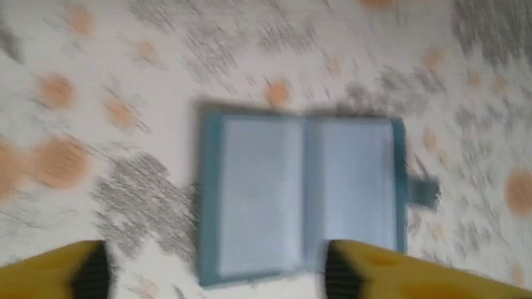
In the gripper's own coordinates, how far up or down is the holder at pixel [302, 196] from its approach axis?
down: 9.9 cm
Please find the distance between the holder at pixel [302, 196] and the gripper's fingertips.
18.8 cm
